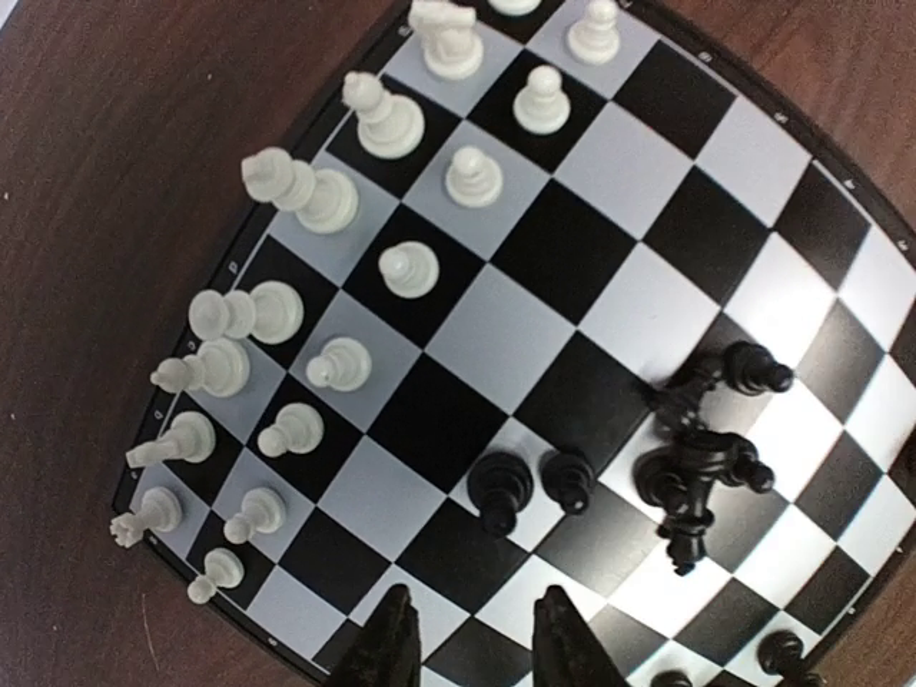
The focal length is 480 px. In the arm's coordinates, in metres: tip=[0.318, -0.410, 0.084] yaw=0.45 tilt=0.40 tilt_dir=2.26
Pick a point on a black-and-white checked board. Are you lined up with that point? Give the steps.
Black-and-white checked board: at (689, 221)
Where the gripper would land: (492, 524)
Gap right in the image ≈ 0.058 m
Gap up in the image ≈ 0.092 m
Image right, in the arm's axes = (cos(yaw), sin(yaw)) = (cos(0.45), sin(0.45)) = (0.900, 0.435)
Image up, in the arm's axes = (-sin(yaw), cos(yaw)) = (-0.435, 0.900)
Move = gap right * image right + gap up * image up = 0.058 * (0.900, 0.435) + 0.092 * (-0.435, 0.900) = (0.012, 0.108) m
New position = tip + move = (0.318, -0.410) + (0.012, 0.108) = (0.330, -0.302) m
Distance to move = sqrt(0.012^2 + 0.108^2) = 0.109 m
Lined up (within 0.02 m)? 0.109 >= 0.02, so no
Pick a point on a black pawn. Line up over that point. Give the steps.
Black pawn: at (501, 483)
Where the gripper would land: (492, 524)
Gap right in the image ≈ 0.003 m
Gap up in the image ≈ 0.016 m
Image right, in the arm's axes = (cos(yaw), sin(yaw)) = (cos(0.45), sin(0.45)) = (0.900, 0.435)
Image up, in the arm's axes = (-sin(yaw), cos(yaw)) = (-0.435, 0.900)
Move = gap right * image right + gap up * image up = 0.003 * (0.900, 0.435) + 0.016 * (-0.435, 0.900) = (-0.004, 0.016) m
New position = tip + move = (0.318, -0.410) + (-0.004, 0.016) = (0.314, -0.394) m
Distance to move = sqrt((-0.004)^2 + 0.016^2) = 0.016 m
Lined up before moving (within 0.02 m)? 0.016 < 0.02, so yes
